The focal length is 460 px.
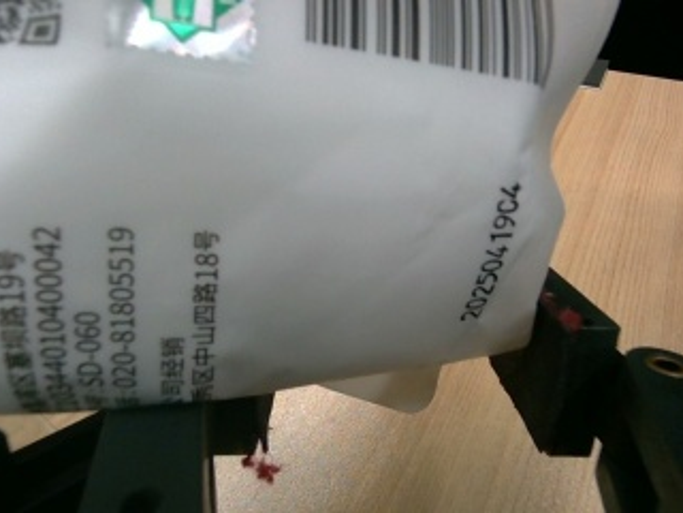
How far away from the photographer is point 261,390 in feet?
0.221

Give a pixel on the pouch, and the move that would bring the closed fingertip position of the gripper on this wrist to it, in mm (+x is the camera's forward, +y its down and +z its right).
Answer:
[208,201], offset (-62, -14, -24)

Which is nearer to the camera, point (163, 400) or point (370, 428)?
point (163, 400)

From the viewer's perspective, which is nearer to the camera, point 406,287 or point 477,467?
point 406,287

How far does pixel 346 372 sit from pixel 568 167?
224mm

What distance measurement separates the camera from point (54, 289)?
0.052 m

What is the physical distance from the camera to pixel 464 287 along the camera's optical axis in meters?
0.065

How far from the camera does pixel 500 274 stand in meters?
0.066

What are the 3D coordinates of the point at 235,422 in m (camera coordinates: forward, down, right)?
(0.068, 0.024, -0.016)

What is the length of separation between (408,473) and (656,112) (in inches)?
10.90

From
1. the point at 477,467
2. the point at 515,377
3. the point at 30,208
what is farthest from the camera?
the point at 477,467

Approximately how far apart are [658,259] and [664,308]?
1.17 inches

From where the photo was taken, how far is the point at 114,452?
0.051 meters

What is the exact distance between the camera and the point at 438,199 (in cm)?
5.9

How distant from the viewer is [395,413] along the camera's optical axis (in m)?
0.151

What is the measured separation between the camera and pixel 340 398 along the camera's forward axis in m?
0.156

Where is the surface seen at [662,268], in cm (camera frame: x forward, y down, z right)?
(19.5, 0.5, 13.5)

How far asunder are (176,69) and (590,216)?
21.7 cm
